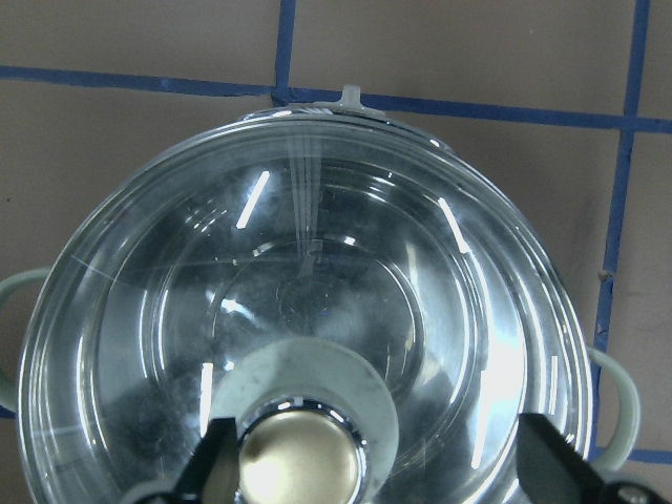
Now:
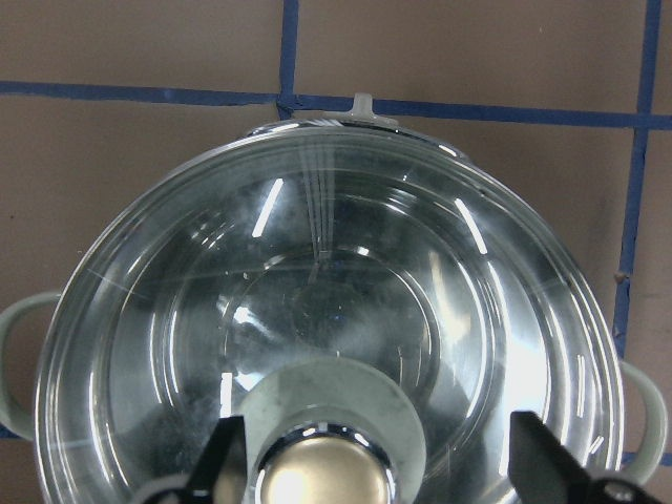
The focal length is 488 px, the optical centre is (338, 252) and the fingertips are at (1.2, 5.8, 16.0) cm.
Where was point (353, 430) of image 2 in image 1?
[328, 407]
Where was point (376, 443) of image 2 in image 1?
[350, 420]
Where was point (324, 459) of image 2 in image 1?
[298, 432]
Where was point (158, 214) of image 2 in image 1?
[143, 199]
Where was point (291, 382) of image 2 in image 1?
[269, 361]
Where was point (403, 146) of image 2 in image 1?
[385, 137]
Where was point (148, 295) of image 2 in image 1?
[134, 283]
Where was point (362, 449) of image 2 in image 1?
[336, 424]
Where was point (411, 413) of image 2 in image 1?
[385, 394]
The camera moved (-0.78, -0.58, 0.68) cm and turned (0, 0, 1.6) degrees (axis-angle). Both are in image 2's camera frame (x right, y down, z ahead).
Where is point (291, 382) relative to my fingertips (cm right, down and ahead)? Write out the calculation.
In image 1: (269, 361)
Lens distortion: small
Corrected for the turn = (269, 361) rotated by (0, 0, -1.6) degrees = (272, 363)
Shift in x = 272 - 291 = -19 px
Pixels from centre = 272 - 338 = -66 px
Depth = (focal length × move right - pixels from centre × move ahead) / shift = (488 × (-0.78) - (-66) × 0.68) / (-19) = (-380.64 - (-44.88)) / (-19) = -335.76 / (-19) = 17.7 cm
Right of the camera = (x - centre x) × depth / focal length = (291 - 338) × 17.7 / 488 = -1.7 cm
Down from the camera = (y - centre y) × depth / focal length = (382 - 252) × 17.7 / 488 = 4.7 cm
From the fingertips = (right, down, depth) - fingertips = (-1.7, 4.7, 17.7) - (1.2, 5.8, 16.0) = (-2.9, -1.1, 1.7) cm
Would the fingertips close on that exact spot? no
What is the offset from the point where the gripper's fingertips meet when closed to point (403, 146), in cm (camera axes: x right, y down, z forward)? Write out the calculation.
In image 1: (385, 137)
Lens distortion: small
Corrected for the turn = (385, 137) rotated by (0, 0, -1.6) degrees = (382, 136)
Shift in x = 382 - 403 = -21 px
Pixels from centre = 382 - 338 = 44 px
Depth = (focal length × move right - pixels from centre × move ahead) / shift = (488 × (-0.78) - 44 × 0.68) / (-21) = (-380.64 - 29.92) / (-21) = -410.56 / (-21) = 19.6 cm
Right of the camera = (x - centre x) × depth / focal length = (403 - 338) × 19.6 / 488 = 2.6 cm
Down from the camera = (y - centre y) × depth / focal length = (146 - 252) × 19.6 / 488 = -4.3 cm
From the fingertips = (right, down, depth) - fingertips = (2.6, -4.3, 19.6) - (1.2, 5.8, 16.0) = (1.4, -10.1, 3.6) cm
Would the fingertips close on that exact spot? no
